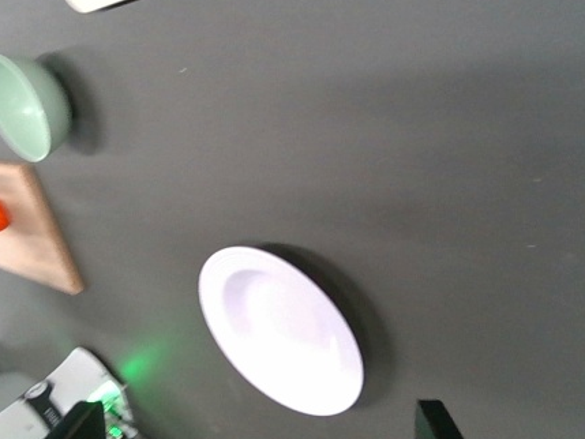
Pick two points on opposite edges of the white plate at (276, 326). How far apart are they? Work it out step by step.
Actual size ≈ 21.5 cm
Opposite edges: (208, 259), (352, 402)
Size in pixels = √((352 − 208)² + (402 − 259)²) = 203 px
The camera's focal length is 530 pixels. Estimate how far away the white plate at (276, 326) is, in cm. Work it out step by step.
Distance from the camera = focal length × actual size ÷ size in pixels = 530 × 21.5 ÷ 203 = 56.1 cm
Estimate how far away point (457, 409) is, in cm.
50.9
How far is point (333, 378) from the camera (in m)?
0.56
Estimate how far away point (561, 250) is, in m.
0.37
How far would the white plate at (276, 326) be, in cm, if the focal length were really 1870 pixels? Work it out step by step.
Distance from the camera = focal length × actual size ÷ size in pixels = 1870 × 21.5 ÷ 203 = 198.1 cm
